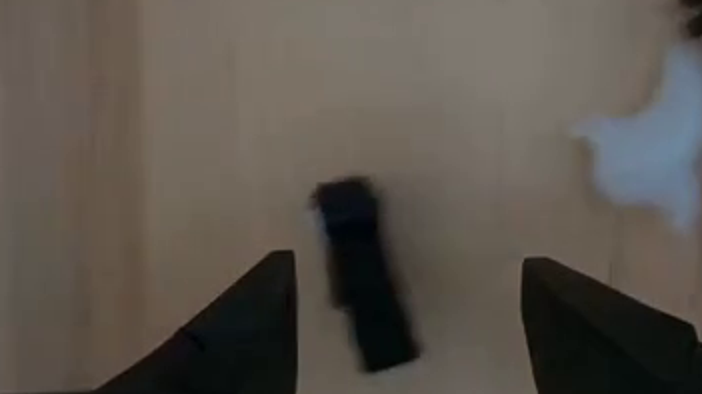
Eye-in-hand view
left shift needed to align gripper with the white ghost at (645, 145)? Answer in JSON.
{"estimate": false}
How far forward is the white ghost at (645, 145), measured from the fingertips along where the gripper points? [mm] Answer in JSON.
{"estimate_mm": 19}
